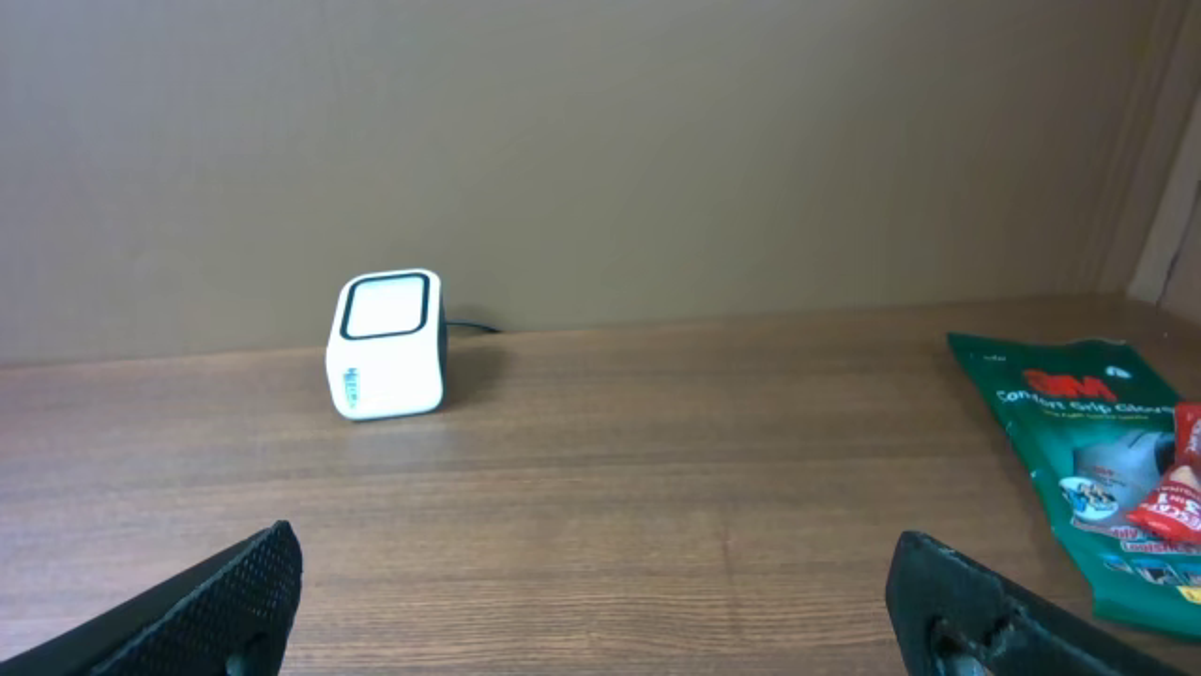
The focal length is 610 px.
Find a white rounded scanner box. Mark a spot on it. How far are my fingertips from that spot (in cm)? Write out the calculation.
Where the fingertips would meet: at (593, 559), depth ≈ 9.5 cm
White rounded scanner box: at (385, 350), depth ≈ 48.9 cm
Forward = object depth - fingertip depth = 48.9 - 9.5 = 39.4 cm
Right of the fingertips ≈ -16.8 cm
Down from the fingertips ≈ -2.3 cm
Total distance = √(forward² + right² + down²) = √(39.4² + (-16.8)² + (-2.3)²) = 42.9 cm
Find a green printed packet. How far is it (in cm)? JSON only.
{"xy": [1078, 397], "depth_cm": 44.1}
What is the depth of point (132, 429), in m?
0.519
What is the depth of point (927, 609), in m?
0.083
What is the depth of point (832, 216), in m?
0.600
